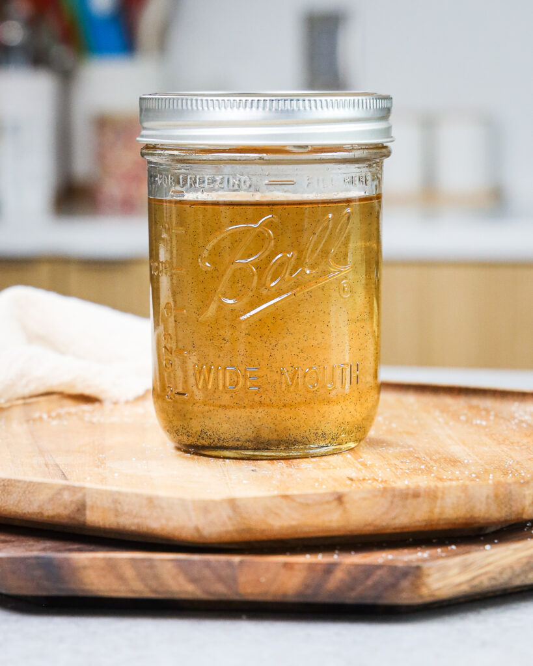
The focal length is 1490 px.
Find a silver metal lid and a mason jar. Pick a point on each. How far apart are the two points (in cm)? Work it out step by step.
Silver metal lid: pixel (265, 118), depth ~ 51.0 cm
Mason jar: pixel (267, 268), depth ~ 51.9 cm
Gap in the image plane ~ 5.1 cm
Depth gap = 51.9 - 51.0 = 0.9 cm
Distance = sqrt(gap in the image plane**2 + depth gap**2) = sqrt(5.1**2 + 0.9**2) = 5.2 cm
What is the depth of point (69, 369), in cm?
64.0
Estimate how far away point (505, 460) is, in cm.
53.6
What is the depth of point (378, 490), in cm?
49.0
